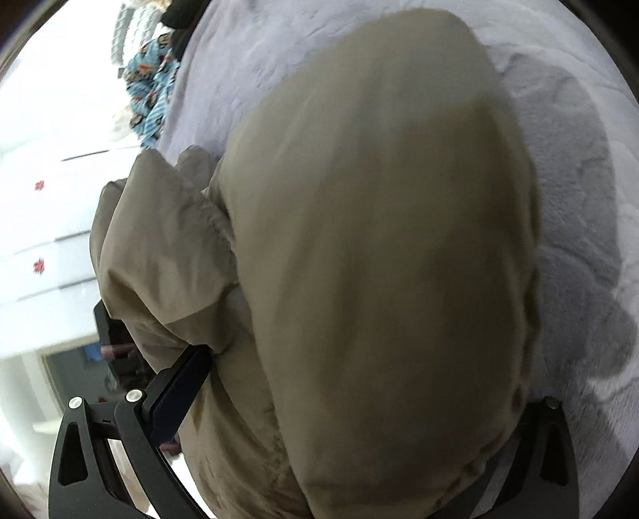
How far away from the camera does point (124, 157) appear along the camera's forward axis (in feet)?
4.616

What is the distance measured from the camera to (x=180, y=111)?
34.4cm

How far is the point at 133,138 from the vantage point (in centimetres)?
138.8

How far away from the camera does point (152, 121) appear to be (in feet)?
1.555
